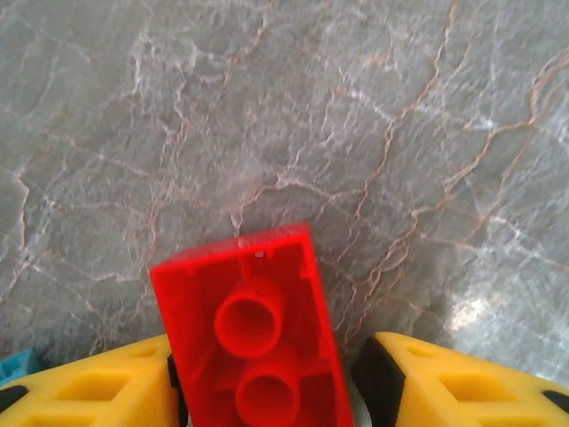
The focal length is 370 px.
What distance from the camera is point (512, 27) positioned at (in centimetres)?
8.3

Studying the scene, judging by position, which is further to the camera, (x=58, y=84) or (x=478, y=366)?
(x=58, y=84)

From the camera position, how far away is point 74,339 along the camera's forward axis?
0.325 ft

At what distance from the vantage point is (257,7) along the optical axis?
87 mm

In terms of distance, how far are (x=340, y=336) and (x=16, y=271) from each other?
0.089 m

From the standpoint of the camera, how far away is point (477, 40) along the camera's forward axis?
8.4 cm

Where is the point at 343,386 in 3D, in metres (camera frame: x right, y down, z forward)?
(0.012, 0.034, 0.073)

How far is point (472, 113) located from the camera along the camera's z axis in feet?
0.281

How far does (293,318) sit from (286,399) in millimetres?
17

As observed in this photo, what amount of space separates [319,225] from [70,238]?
2.59 inches

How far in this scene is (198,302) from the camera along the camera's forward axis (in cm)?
8.1

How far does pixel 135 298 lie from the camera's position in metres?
0.097

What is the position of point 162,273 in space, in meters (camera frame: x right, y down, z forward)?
(-0.024, 0.012, 0.070)

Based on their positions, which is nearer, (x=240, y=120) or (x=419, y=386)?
(x=419, y=386)

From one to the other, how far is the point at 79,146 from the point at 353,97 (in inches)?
2.77

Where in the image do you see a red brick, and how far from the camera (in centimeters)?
[248, 330], 7.6 centimeters

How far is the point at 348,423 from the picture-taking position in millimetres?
73
